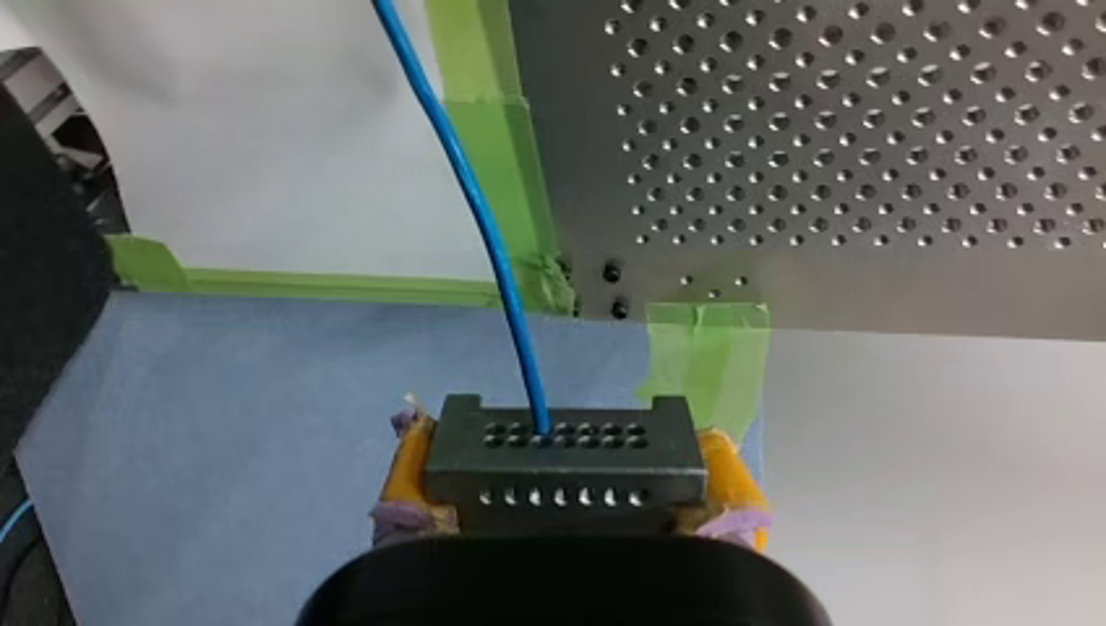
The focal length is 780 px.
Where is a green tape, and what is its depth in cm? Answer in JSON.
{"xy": [708, 337], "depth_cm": 47.4}
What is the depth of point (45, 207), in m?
0.506
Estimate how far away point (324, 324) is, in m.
0.627
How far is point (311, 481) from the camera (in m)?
0.691
